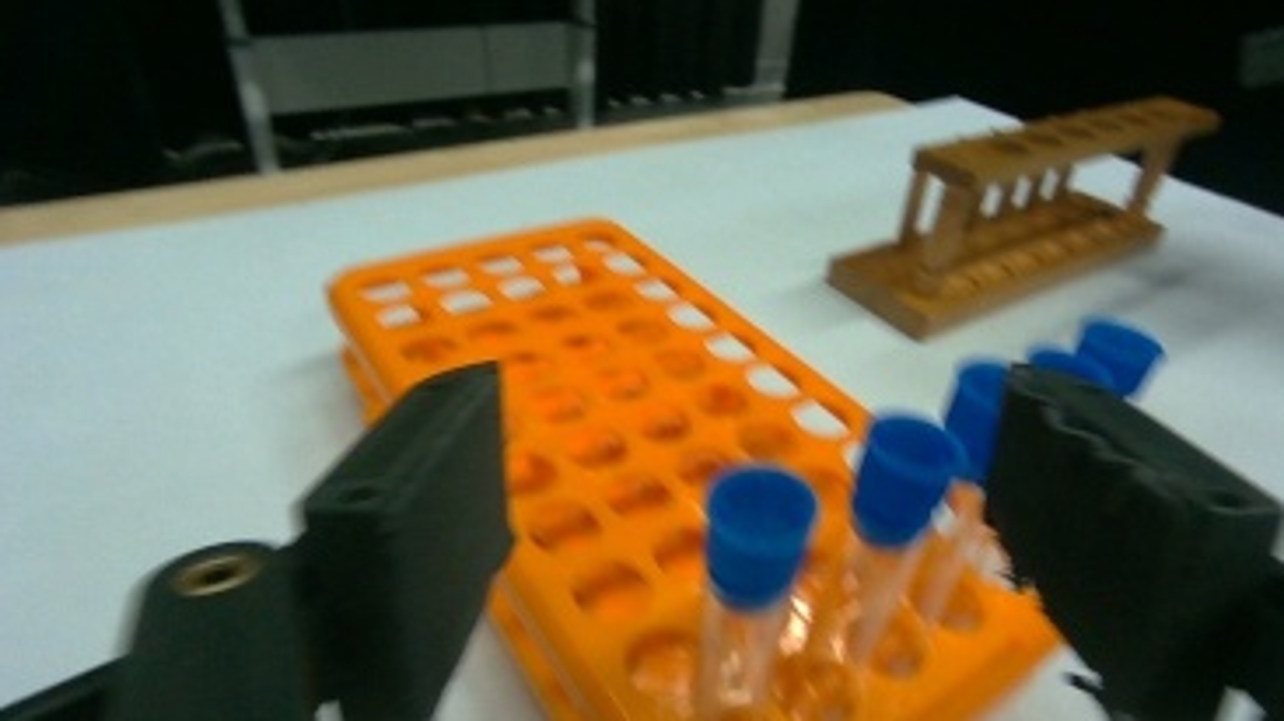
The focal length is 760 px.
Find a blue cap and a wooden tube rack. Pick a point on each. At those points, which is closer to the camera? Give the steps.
Blue cap: pixel (764, 502), depth ~ 11.2 cm
Wooden tube rack: pixel (1016, 232), depth ~ 45.2 cm
Depths: 11.2 < 45.2
Answer: blue cap
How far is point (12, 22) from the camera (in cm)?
134.9
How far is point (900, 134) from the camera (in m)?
0.634
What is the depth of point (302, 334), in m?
0.328
